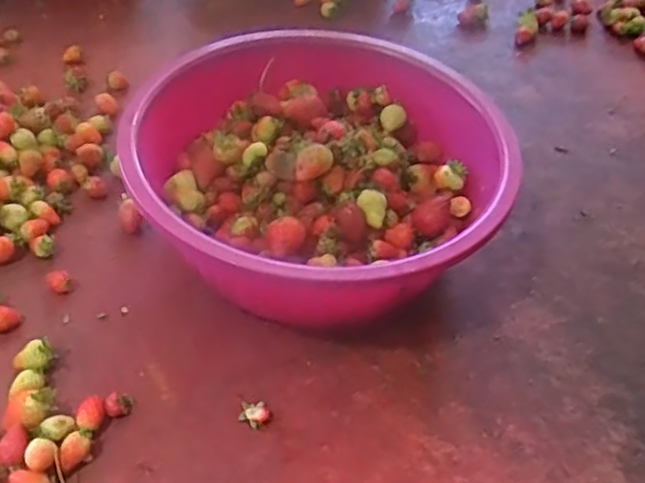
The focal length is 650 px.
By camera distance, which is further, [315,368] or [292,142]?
[292,142]

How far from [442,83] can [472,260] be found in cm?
17.0

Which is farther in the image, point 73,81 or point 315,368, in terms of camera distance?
point 73,81

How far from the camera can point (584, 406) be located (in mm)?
538

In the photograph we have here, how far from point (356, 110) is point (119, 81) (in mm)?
294

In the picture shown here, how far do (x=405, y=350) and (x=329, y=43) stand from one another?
32.0 centimetres

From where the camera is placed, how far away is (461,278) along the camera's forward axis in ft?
1.997

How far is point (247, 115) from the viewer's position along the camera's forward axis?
2.136 ft

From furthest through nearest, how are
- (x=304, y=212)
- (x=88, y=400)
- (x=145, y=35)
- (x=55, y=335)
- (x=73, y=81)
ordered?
(x=145, y=35) → (x=73, y=81) → (x=304, y=212) → (x=55, y=335) → (x=88, y=400)

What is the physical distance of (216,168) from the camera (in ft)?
1.988

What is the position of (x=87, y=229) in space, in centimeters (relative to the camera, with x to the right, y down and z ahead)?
(-22.8, -1.2, 61.7)

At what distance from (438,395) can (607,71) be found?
1.817ft

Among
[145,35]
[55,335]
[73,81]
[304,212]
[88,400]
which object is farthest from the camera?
[145,35]

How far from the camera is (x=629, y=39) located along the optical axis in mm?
936

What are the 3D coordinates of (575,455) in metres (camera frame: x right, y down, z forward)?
(0.193, 0.164, 0.509)

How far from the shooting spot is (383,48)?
64.6 cm

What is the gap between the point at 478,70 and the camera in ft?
2.798

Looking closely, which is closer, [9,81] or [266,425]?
[266,425]

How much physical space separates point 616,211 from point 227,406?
1.478 ft

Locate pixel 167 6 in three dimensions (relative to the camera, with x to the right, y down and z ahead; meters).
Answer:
(-0.218, -0.332, 0.903)

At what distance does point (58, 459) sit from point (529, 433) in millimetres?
352

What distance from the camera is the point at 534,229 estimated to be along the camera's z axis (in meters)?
0.667

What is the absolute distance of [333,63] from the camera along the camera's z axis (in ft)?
2.237
